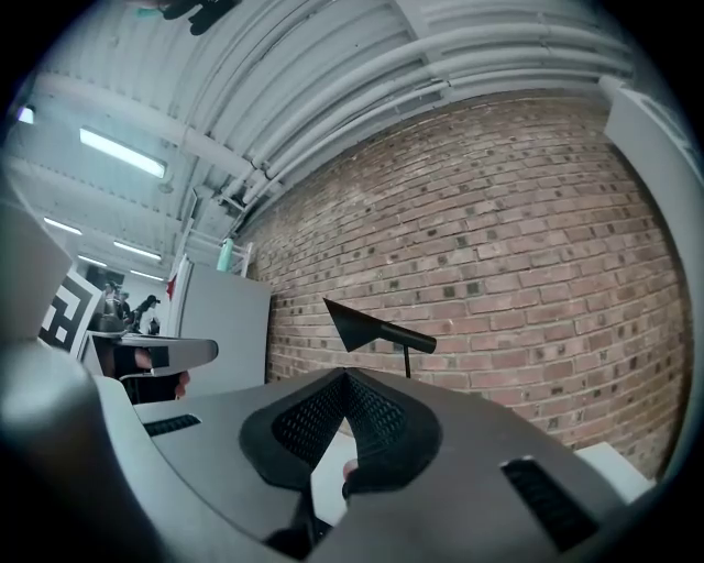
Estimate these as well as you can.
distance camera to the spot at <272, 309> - 1052 millimetres
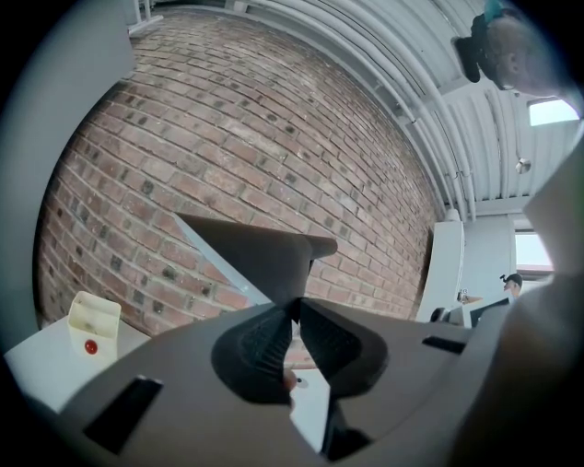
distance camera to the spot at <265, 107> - 391 millimetres
